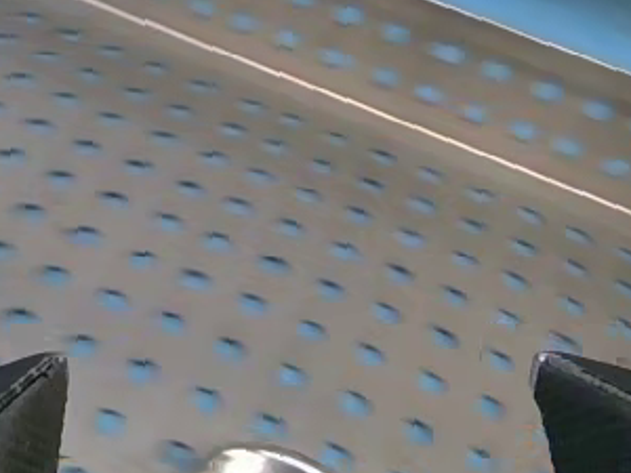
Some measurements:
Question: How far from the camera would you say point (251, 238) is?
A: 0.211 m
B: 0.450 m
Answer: A

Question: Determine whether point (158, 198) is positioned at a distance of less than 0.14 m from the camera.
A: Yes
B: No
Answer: B

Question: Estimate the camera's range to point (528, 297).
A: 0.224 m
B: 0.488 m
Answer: A

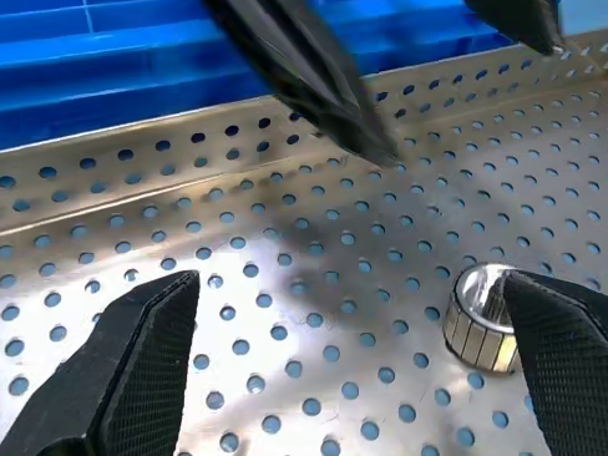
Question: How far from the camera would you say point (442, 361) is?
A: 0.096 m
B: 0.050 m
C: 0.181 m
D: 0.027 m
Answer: C

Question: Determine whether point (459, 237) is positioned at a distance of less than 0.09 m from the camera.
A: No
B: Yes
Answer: A

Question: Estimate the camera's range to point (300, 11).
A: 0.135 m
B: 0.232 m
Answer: A

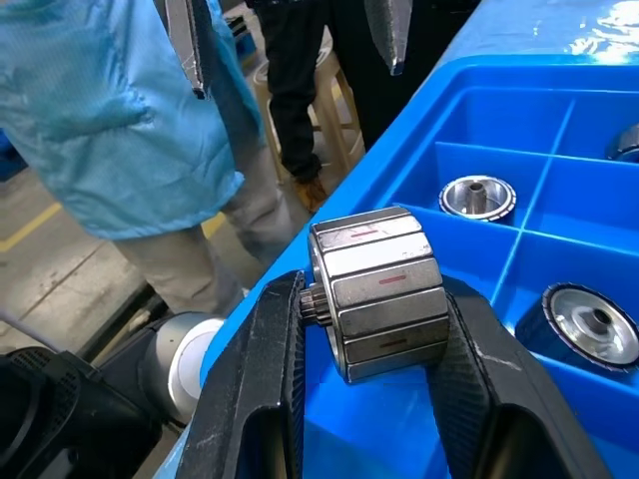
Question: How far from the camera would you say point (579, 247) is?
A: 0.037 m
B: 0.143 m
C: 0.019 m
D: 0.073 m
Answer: B

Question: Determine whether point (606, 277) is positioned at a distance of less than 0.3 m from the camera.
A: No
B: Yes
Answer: B

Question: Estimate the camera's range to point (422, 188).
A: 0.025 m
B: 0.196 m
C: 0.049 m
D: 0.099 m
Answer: B

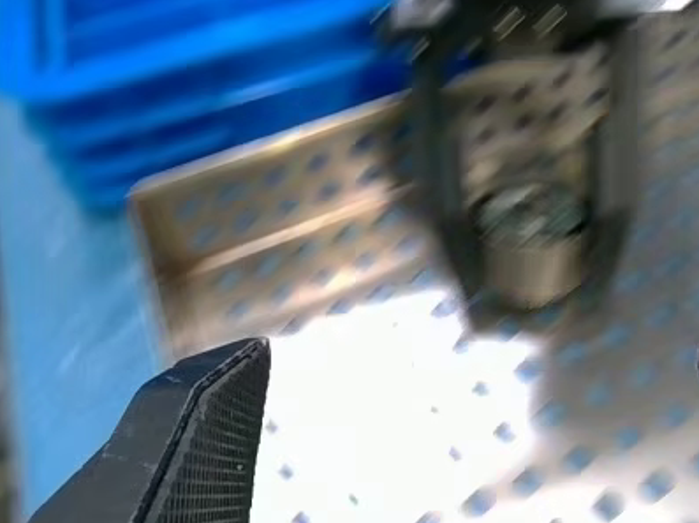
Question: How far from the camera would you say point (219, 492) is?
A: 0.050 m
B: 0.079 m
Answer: B

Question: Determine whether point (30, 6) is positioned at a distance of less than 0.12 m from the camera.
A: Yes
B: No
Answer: B

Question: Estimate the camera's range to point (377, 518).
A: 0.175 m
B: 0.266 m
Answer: A

